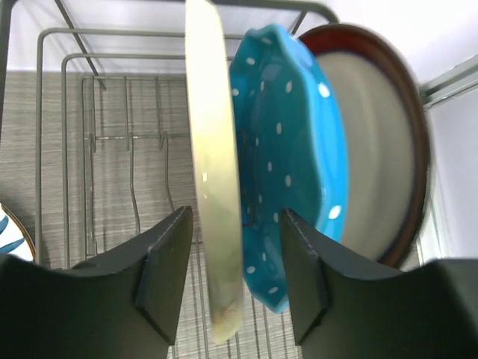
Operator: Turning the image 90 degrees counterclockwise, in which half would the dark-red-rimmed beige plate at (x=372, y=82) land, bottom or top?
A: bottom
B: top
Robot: B
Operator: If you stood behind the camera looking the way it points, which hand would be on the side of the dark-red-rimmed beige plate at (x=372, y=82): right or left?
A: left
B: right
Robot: B
